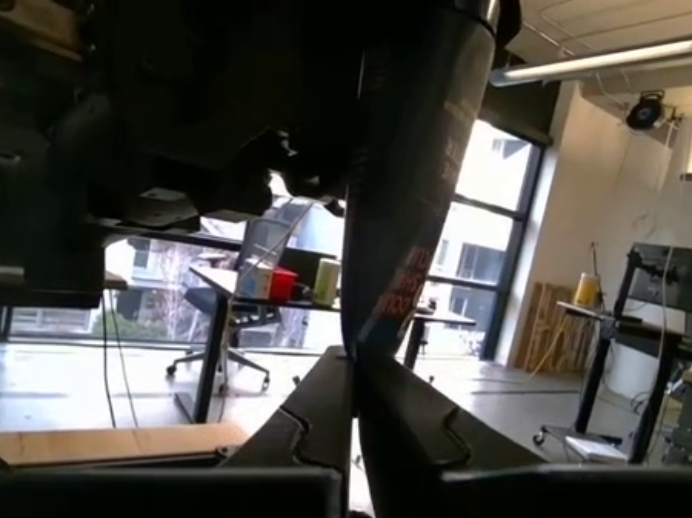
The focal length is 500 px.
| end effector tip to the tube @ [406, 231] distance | 3.0 cm |
